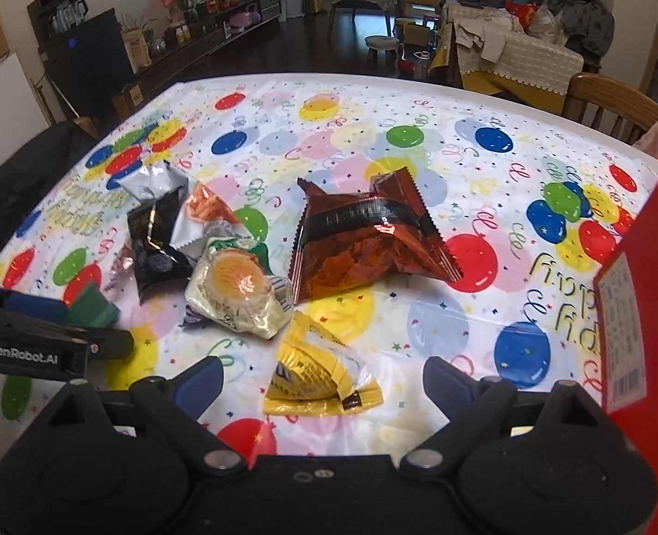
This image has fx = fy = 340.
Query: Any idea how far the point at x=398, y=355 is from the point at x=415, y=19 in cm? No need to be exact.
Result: About 443 cm.
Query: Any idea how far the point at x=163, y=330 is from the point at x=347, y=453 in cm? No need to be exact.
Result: About 14 cm.
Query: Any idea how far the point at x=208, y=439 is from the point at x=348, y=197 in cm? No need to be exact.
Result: About 16 cm.
